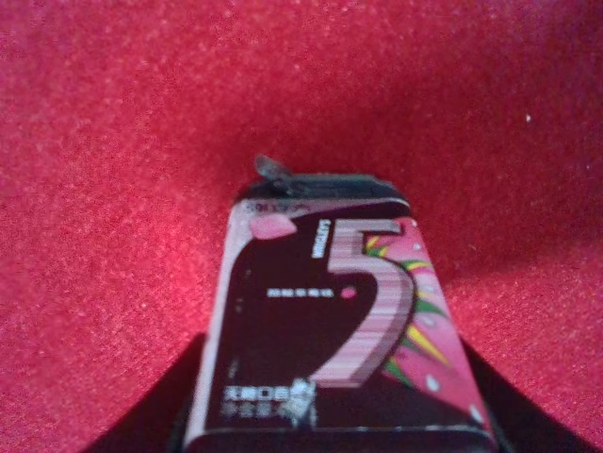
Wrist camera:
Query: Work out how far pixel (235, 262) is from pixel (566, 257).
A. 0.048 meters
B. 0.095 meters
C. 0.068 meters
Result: B.
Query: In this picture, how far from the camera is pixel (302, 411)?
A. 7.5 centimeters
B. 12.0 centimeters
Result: A.
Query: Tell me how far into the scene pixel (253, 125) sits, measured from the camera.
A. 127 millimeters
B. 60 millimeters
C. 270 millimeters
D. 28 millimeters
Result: A.
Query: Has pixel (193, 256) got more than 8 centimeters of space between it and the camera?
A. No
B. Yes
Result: B.
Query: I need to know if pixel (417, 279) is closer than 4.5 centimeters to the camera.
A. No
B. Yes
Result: A.
